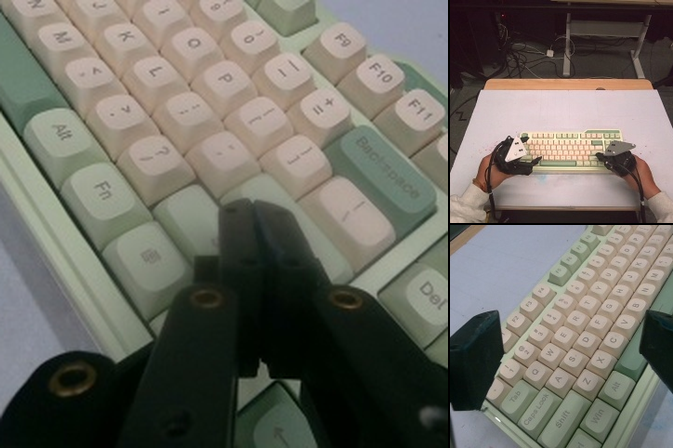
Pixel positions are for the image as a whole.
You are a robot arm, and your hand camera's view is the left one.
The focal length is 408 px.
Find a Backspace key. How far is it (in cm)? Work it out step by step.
Position in the image: (383, 176)
Edges: (342, 139), (423, 220)
Apparent size = √((423 − 342)² + (220 − 139)²) = 115 px
True size ≈ 3.5 cm
Depth = focal length × true size / apparent size = 408 × 3.5 / 115 = 12.4 cm
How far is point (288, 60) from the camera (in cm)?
14.1
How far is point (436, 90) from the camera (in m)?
0.154
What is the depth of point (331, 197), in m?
0.120
